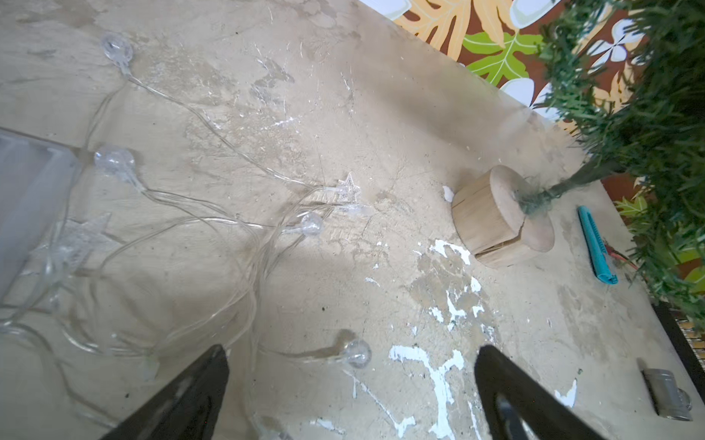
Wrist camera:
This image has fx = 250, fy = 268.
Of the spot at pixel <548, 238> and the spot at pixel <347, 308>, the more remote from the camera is the spot at pixel <548, 238>.
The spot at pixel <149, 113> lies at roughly 17.3cm from the camera.
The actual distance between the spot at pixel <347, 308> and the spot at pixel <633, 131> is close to 22.7cm.
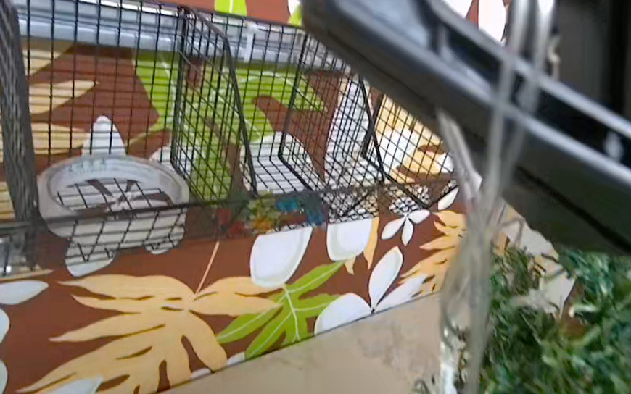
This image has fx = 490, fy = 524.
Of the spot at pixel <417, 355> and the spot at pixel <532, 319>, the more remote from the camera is the spot at pixel <417, 355>.
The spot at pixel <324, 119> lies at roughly 55.2cm from the camera.
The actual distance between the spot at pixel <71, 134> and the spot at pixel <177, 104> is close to 8.3cm.
